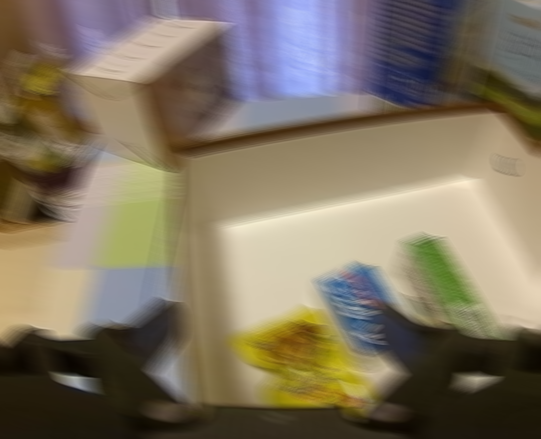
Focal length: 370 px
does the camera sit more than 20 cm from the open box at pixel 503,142 yes
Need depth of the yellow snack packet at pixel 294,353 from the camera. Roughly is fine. about 29 cm
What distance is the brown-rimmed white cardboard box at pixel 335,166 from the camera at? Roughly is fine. about 36 cm
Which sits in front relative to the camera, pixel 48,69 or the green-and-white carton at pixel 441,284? the green-and-white carton at pixel 441,284
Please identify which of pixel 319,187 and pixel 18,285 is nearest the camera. pixel 319,187
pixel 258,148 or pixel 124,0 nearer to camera pixel 258,148
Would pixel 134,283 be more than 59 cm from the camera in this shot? no
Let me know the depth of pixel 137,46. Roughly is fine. about 42 cm
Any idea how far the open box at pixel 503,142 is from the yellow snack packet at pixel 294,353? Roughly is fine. about 31 cm
